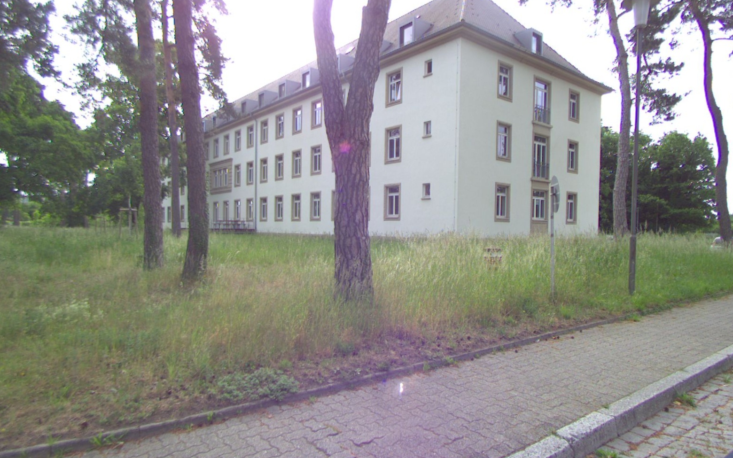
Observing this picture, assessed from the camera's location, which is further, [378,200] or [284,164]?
[284,164]

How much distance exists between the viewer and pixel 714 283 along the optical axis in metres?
10.8

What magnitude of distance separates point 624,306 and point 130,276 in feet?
30.0

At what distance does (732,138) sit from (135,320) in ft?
105

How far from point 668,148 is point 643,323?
240ft

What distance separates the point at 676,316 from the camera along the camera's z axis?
7875 millimetres

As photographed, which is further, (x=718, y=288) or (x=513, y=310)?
(x=718, y=288)

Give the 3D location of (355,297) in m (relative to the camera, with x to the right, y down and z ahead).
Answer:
(-0.13, 0.75, 5.29)

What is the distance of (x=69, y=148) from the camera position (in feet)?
128

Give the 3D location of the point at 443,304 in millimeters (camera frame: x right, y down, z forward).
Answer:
(1028, 972, 6275)

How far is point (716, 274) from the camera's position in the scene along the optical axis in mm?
11769

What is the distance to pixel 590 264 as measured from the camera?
30.7ft

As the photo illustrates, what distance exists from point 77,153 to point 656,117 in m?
41.6

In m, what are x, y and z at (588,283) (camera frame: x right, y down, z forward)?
(4.19, 1.00, 8.94)

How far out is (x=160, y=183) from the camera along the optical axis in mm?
10565

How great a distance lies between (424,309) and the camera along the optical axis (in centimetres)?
637

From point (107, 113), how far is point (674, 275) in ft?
35.6

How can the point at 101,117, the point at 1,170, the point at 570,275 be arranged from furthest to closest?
the point at 1,170 → the point at 570,275 → the point at 101,117

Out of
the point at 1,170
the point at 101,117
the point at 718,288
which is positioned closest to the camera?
the point at 101,117

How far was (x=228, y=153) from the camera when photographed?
162 ft

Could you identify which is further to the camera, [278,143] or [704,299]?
[278,143]

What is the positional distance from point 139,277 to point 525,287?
254 inches

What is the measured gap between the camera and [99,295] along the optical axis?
765cm
